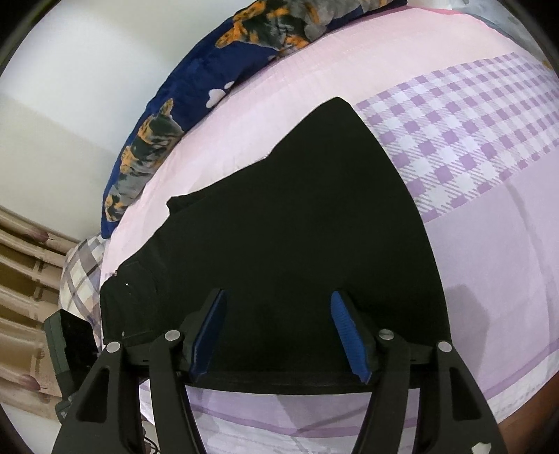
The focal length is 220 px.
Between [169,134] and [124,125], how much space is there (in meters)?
0.242

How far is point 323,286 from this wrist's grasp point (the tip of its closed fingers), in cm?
3.0

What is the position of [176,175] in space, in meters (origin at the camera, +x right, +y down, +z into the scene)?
(-0.188, -0.116, 0.357)

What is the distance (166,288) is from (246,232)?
0.457 ft

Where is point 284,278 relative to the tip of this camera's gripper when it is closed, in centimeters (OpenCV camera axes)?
(0.3, -0.7, 2.4)

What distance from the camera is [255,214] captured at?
18.1 cm

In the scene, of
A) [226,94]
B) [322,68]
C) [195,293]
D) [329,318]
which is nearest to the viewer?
[329,318]

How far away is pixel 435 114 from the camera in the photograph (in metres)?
0.125

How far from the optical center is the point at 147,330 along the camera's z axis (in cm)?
24.8

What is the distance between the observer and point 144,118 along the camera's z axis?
0.361 meters

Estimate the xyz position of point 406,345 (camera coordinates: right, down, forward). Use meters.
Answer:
(0.048, 0.040, 0.062)

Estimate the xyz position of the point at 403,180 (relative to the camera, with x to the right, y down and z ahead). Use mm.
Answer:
(83, -38, 123)

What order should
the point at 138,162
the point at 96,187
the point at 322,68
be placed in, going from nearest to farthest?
the point at 322,68 < the point at 138,162 < the point at 96,187

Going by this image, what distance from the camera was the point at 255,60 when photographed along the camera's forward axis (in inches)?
11.51

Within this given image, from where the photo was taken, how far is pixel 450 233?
0.104m

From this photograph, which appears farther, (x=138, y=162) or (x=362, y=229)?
(x=138, y=162)

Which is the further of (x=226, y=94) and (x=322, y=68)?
(x=226, y=94)

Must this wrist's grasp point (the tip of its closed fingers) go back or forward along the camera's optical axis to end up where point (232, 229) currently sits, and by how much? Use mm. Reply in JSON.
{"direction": "forward", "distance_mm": 61}

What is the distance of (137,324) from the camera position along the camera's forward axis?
0.264 meters

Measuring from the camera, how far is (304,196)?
160mm

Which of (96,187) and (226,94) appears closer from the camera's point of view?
(226,94)

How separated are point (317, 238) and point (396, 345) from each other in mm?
94

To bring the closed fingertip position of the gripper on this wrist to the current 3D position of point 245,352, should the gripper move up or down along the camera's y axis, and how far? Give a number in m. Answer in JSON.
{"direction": "down", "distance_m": 0.051}

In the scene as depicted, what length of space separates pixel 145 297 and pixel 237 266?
0.190 m

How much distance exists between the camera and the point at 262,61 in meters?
0.300

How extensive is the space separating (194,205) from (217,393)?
7.92 inches

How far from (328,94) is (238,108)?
171 millimetres
